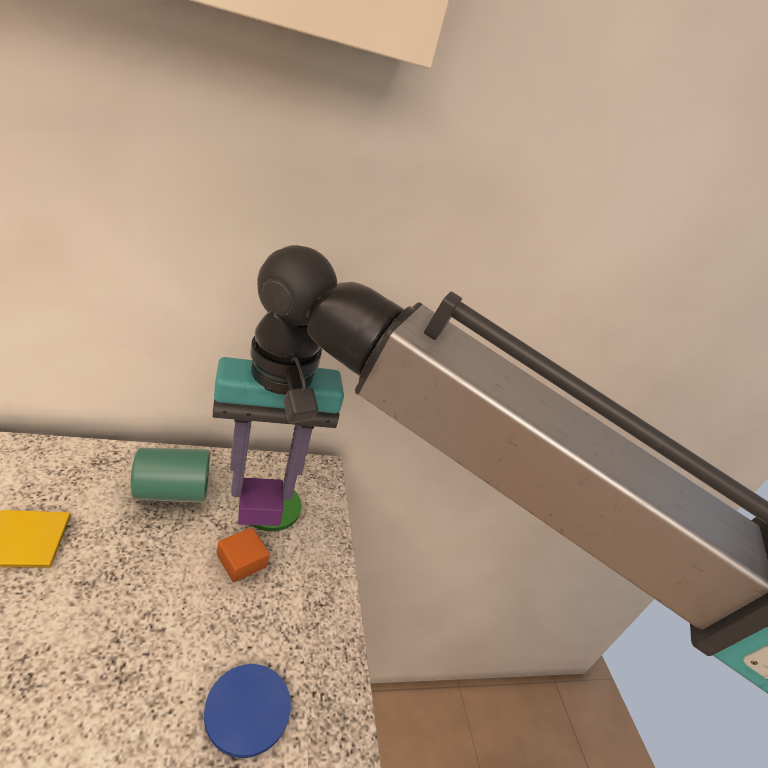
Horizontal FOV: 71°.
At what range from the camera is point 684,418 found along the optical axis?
1.051m

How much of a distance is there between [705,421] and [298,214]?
891mm

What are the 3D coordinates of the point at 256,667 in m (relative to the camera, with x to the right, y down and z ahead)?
(-0.144, 0.321, 0.604)

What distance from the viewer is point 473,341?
0.478 metres

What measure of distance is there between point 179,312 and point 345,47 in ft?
1.309

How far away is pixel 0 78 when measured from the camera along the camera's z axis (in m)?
0.559

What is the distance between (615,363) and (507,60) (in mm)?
532

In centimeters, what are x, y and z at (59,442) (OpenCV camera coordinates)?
(-48.5, 8.7, 79.7)

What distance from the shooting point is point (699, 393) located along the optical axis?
101.4cm

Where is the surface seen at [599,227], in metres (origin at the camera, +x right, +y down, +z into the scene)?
(0.311, -0.226, 0.770)

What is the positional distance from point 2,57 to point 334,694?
30.30 inches

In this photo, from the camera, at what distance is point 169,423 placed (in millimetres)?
864

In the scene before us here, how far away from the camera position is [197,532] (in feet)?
2.406

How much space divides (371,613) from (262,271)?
107.0 cm

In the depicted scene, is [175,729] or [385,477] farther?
[385,477]

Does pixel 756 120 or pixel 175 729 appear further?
pixel 756 120

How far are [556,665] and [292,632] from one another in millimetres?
1327

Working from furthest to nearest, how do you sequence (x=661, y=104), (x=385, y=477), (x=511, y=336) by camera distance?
(x=385, y=477), (x=661, y=104), (x=511, y=336)

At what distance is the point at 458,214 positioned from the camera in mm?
726

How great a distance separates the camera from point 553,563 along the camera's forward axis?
1.299m

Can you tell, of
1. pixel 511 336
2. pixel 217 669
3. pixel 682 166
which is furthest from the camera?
pixel 682 166

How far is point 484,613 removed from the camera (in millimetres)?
1395

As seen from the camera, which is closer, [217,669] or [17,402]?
[217,669]
